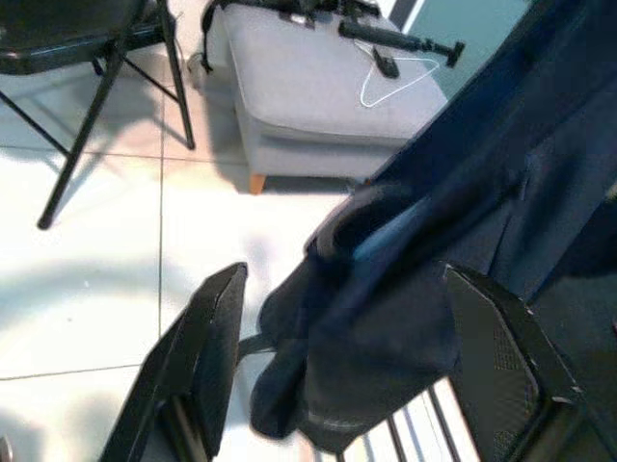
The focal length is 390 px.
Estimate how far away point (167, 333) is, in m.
0.078
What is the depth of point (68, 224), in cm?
81.7
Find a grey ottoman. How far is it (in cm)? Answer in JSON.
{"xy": [307, 125], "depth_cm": 76.0}
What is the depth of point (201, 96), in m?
1.124
